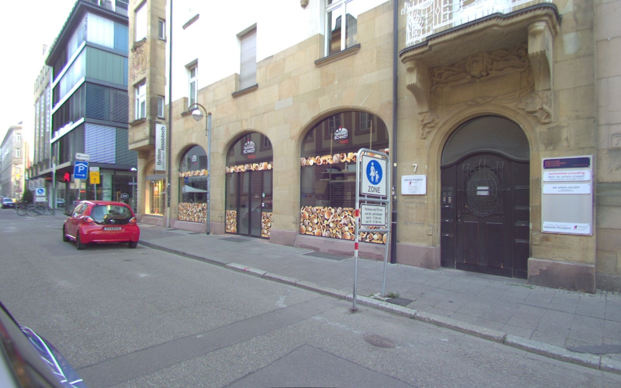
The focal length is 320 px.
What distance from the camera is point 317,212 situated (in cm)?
903

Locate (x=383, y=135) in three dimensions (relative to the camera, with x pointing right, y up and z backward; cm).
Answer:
(284, 204, -1177)

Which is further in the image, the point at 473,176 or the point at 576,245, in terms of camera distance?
the point at 473,176

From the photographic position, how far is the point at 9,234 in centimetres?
1281

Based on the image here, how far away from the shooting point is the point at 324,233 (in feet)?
29.0

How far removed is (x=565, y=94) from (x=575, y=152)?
0.92 m

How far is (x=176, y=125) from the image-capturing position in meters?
15.1

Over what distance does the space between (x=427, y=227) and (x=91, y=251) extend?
9080mm

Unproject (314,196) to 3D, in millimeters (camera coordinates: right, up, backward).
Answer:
(259, -95, -9990)

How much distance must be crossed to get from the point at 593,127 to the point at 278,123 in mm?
7350

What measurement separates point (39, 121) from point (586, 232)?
200 feet

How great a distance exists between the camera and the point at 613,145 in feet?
16.5

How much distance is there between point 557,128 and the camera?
516cm

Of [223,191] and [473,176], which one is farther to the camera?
[223,191]

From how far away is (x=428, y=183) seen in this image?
21.9ft

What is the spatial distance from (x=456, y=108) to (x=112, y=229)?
9820 millimetres

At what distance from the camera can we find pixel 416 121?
270 inches

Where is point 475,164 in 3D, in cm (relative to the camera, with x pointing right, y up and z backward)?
(332, 54, -630)

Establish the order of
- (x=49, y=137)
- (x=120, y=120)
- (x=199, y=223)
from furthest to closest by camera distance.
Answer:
(x=49, y=137), (x=120, y=120), (x=199, y=223)

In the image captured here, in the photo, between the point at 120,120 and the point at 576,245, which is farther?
the point at 120,120

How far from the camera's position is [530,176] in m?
5.68

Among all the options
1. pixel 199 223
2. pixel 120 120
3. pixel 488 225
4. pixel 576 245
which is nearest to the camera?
pixel 576 245

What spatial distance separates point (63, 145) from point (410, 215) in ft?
123
